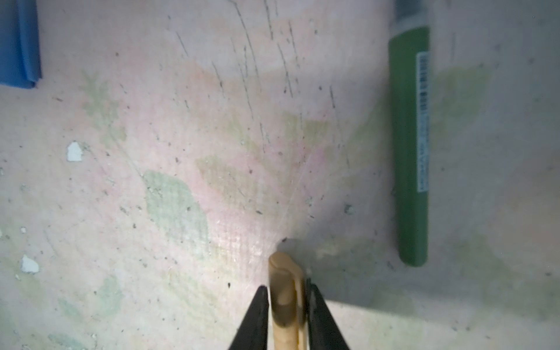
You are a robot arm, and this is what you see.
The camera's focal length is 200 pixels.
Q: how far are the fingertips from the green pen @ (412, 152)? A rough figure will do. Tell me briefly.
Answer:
My estimate: 80 mm.
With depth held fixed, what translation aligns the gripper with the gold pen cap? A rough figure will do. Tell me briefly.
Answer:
1 mm to the right and 5 mm up.
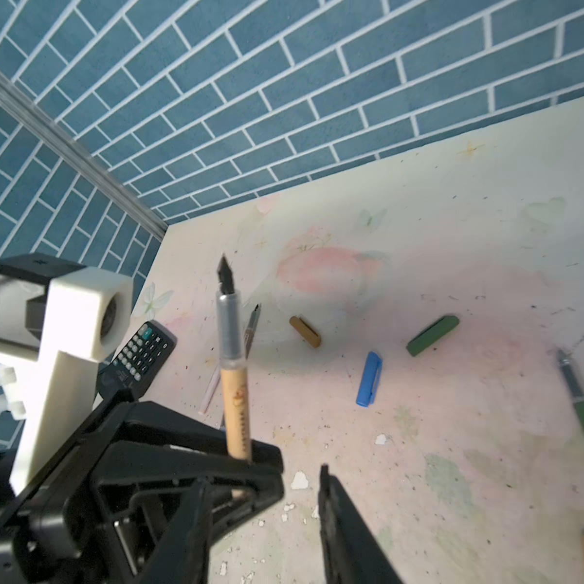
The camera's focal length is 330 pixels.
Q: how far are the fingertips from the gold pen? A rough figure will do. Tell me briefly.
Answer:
My estimate: 43 mm.
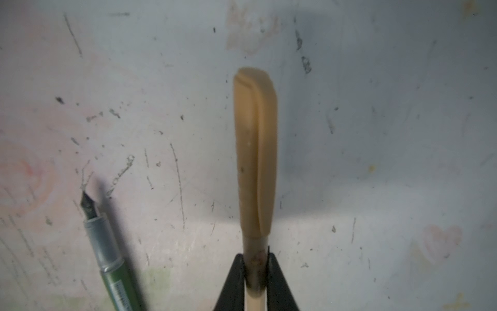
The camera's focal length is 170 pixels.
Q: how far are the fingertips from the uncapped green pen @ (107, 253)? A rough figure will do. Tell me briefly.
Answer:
My estimate: 83 mm.
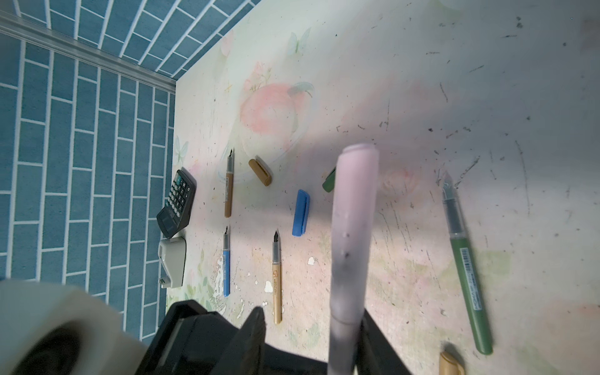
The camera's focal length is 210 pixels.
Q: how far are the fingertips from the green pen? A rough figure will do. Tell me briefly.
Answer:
My estimate: 141 mm.
